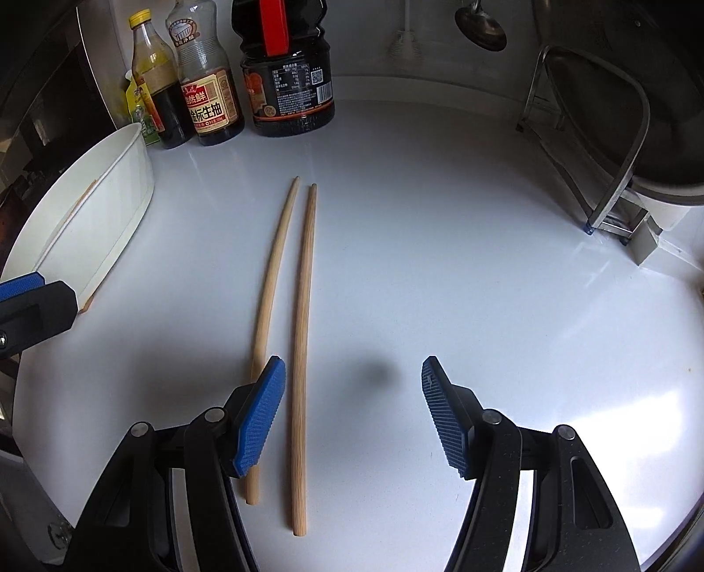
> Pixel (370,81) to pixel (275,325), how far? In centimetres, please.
36.1 centimetres
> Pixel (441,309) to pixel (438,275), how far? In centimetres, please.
2.4 centimetres
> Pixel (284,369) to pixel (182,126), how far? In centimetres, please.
39.3 centimetres
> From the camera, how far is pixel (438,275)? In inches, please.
6.5 inches
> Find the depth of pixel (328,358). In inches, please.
5.6 inches
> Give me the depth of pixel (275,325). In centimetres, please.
15.2 centimetres
